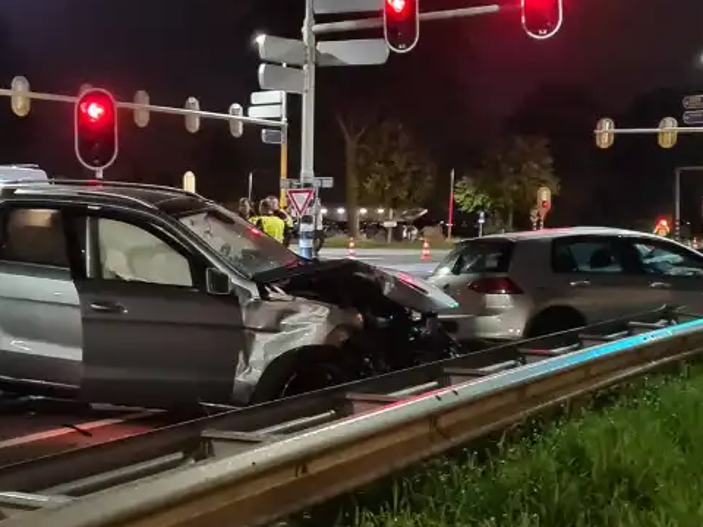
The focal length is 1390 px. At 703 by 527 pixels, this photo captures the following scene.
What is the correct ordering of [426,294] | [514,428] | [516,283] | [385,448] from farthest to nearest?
[516,283] → [426,294] → [514,428] → [385,448]

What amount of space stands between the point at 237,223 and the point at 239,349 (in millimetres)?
1733

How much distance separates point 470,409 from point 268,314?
98.3 inches

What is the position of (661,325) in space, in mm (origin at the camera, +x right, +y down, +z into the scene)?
(2222, 451, 10338)

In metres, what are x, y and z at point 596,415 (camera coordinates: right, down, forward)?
(1.33, 0.83, 7.79)

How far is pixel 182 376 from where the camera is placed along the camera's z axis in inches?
348

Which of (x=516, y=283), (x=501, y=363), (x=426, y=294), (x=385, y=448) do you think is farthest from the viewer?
(x=516, y=283)

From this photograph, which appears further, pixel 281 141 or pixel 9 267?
pixel 281 141

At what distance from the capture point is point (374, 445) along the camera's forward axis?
549cm

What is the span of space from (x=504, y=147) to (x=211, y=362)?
68029 mm

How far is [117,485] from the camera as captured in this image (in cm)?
471

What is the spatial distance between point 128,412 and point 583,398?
344 cm

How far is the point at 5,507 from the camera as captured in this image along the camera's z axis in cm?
401

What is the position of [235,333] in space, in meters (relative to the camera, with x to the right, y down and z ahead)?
(-0.73, 0.44, 8.74)

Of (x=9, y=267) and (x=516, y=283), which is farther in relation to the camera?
(x=516, y=283)

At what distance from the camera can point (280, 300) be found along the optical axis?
8772 mm

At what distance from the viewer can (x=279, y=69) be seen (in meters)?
18.5

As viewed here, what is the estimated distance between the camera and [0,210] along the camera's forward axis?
933 cm

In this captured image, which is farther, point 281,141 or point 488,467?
point 281,141

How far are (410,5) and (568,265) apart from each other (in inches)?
275

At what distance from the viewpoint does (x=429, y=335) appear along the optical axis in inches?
382

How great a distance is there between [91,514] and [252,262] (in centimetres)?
589

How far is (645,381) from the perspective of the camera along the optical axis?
9.16m
